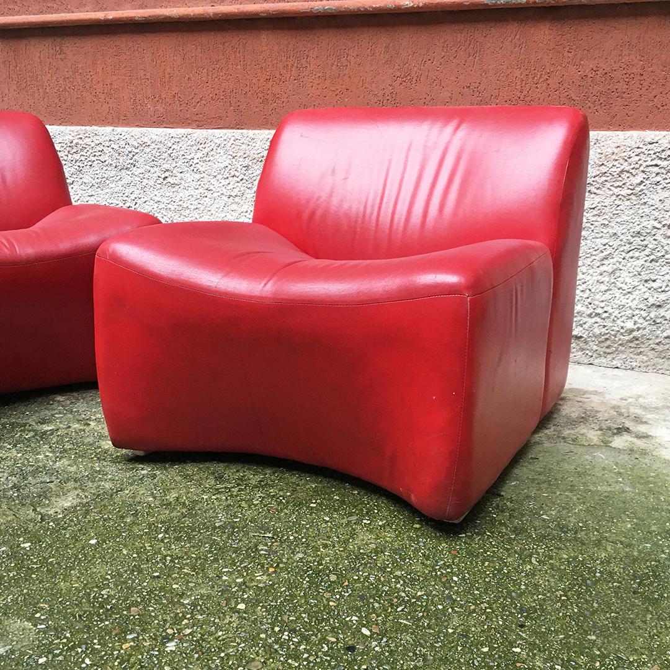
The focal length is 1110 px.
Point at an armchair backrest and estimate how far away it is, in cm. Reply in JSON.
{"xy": [433, 190], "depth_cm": 237.1}
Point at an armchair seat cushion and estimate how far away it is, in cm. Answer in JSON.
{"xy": [326, 356], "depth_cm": 196.7}
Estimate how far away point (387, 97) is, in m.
2.95
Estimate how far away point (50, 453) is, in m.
2.24
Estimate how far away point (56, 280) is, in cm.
242.9
